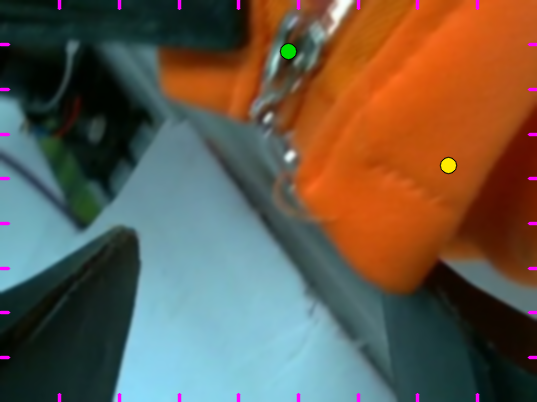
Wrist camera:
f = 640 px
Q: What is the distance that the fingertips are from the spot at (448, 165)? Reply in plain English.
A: Approximately 6.8 cm.
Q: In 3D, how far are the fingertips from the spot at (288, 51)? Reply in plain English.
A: 6.2 cm away.
